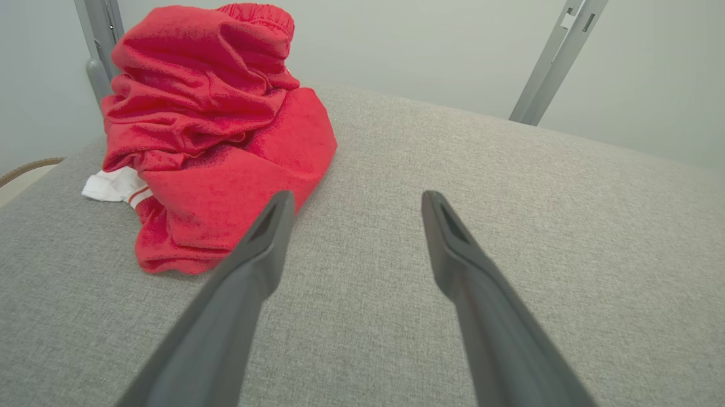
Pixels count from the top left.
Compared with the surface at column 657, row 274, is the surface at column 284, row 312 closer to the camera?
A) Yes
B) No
A)
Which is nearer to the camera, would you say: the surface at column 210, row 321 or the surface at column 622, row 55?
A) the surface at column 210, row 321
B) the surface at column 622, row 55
A)
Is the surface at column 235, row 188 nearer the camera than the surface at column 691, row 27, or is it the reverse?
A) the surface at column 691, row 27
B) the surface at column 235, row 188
B)
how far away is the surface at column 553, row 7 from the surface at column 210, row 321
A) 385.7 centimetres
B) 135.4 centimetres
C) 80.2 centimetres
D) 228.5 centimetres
C)
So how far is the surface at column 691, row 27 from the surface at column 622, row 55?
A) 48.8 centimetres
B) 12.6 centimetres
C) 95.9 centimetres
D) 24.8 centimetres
B)
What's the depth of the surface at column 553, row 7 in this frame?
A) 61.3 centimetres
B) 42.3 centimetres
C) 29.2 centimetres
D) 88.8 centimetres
A)
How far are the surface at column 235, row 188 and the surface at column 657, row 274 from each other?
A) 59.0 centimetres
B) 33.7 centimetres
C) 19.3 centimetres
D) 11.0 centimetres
B)
